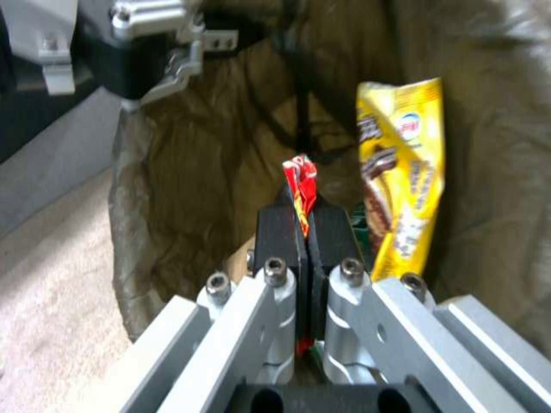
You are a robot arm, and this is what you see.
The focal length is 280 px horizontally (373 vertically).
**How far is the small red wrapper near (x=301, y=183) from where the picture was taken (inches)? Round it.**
approximately 5 inches

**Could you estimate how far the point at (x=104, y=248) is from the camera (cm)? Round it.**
approximately 72 centimetres

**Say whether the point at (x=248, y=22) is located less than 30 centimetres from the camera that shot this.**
yes

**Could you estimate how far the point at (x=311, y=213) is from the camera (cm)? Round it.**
approximately 12 centimetres

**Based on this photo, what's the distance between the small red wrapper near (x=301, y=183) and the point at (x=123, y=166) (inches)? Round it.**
approximately 5 inches

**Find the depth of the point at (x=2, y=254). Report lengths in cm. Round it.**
approximately 85 centimetres

